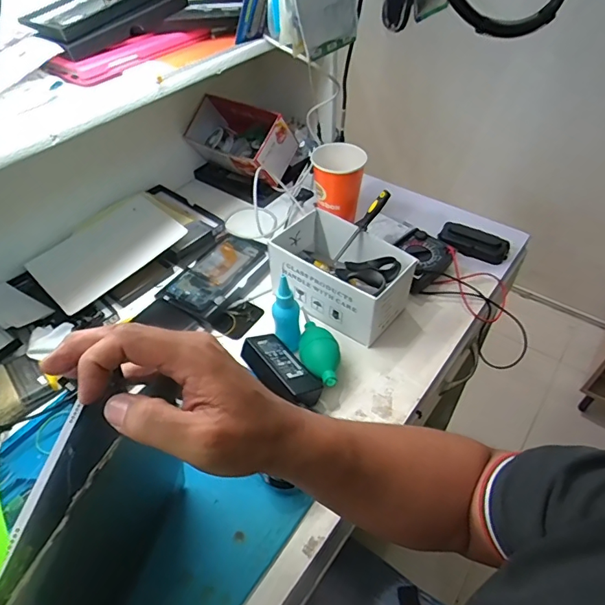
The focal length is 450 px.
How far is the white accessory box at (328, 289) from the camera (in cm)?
62.8
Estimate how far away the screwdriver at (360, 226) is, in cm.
61.6
